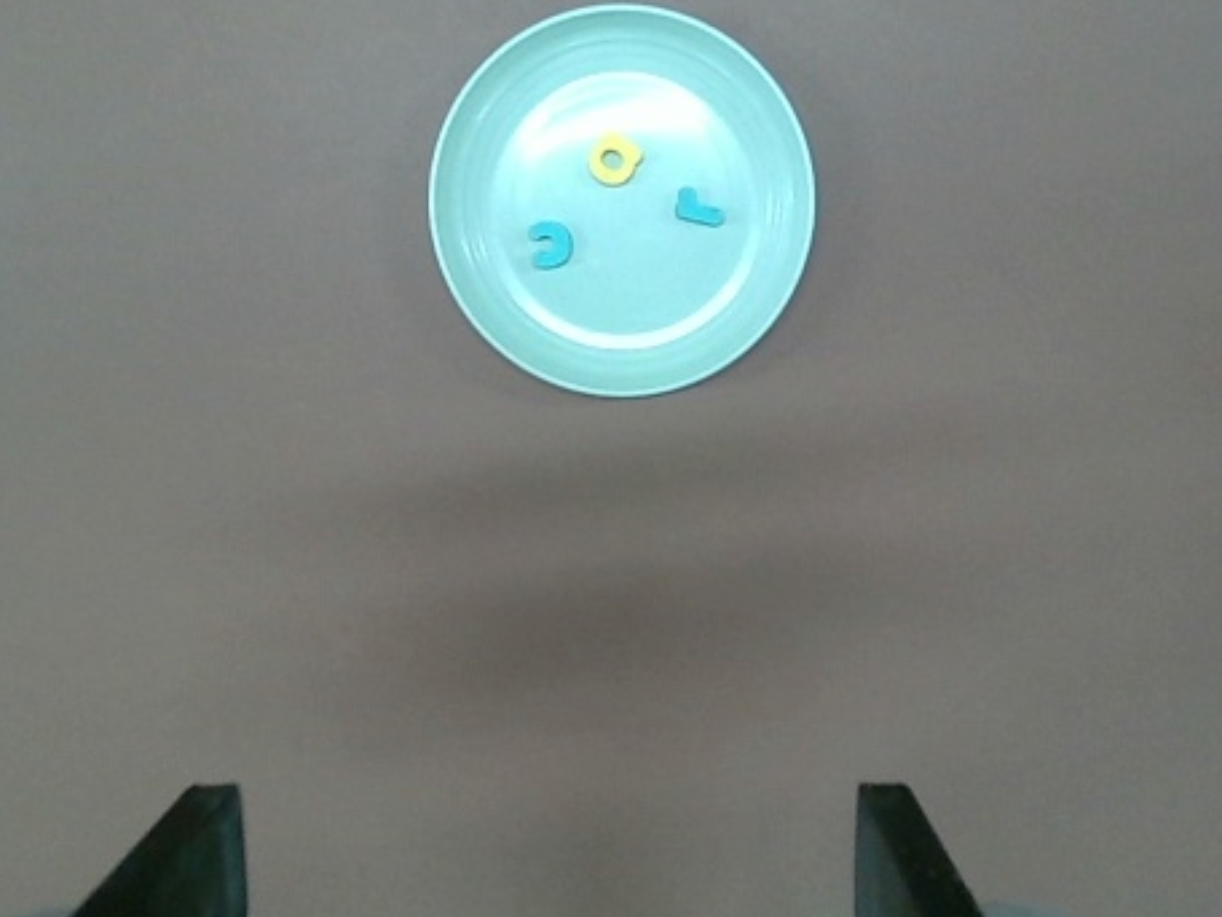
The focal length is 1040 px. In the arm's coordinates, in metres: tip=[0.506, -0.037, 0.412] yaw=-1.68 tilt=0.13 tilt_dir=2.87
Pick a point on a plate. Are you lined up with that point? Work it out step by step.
Plate: pixel (620, 162)
Spot straight below the gripper: (616, 365)
Gap right in the picture: about 0.003 m
Gap up in the picture: about 0.106 m
Picture right, in the arm's axes = (cos(yaw), sin(yaw)) = (cos(-1.68), sin(-1.68)) = (-0.109, -0.994)
Picture up, in the arm's axes = (-sin(yaw), cos(yaw)) = (0.994, -0.109)
Move = gap right * picture right + gap up * picture up = 0.003 * (-0.109, -0.994) + 0.106 * (0.994, -0.109) = (0.105, -0.015) m
Goal = tip + move = (0.506, -0.037) + (0.105, -0.015) = (0.611, -0.052) m
Distance to move = sqrt(0.105^2 + (-0.015)^2) = 0.106 m
Lined up (within 0.02 m)? 0.106 >= 0.02, so no
